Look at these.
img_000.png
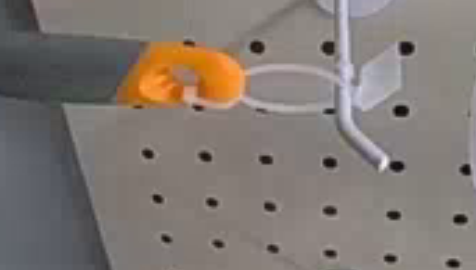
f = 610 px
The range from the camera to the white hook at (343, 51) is 18.1 centimetres.
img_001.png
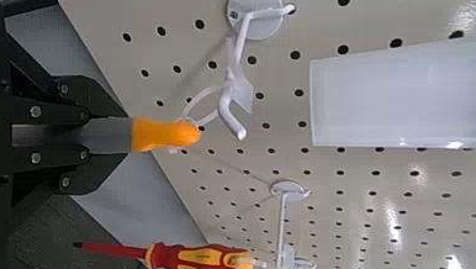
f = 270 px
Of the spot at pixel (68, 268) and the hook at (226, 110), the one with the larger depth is the spot at pixel (68, 268).
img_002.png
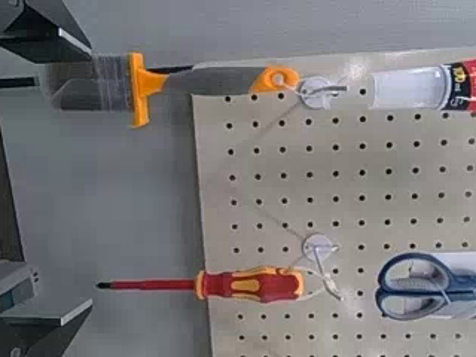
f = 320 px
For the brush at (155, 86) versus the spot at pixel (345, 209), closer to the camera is the brush at (155, 86).
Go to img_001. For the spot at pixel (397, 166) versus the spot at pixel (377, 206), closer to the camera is the spot at pixel (397, 166).
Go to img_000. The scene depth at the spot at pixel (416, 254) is 29.7 centimetres.
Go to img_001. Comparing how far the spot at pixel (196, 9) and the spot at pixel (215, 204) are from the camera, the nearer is the spot at pixel (196, 9).
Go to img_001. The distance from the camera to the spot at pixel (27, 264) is 40.8 centimetres.
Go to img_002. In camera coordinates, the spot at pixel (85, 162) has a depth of 41.4 centimetres.
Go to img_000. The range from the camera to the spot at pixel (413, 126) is 25.5 centimetres.
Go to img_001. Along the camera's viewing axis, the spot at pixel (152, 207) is 42.5 centimetres out.
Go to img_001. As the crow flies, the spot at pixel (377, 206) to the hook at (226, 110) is 22.8 centimetres.
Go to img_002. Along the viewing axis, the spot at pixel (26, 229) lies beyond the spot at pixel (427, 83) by 19.7 centimetres.
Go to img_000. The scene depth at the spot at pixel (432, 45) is 23.2 centimetres.
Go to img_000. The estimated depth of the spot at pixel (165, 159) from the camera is 29.1 centimetres.
